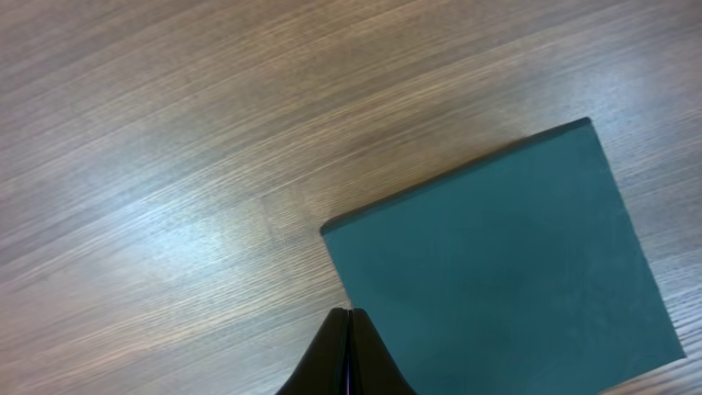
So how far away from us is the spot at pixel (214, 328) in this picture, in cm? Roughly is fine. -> 33
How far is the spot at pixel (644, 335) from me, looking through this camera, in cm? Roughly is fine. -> 24
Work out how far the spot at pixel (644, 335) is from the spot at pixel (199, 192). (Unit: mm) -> 368
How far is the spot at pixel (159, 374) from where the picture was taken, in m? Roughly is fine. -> 0.33
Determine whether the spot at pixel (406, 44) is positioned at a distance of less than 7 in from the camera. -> no
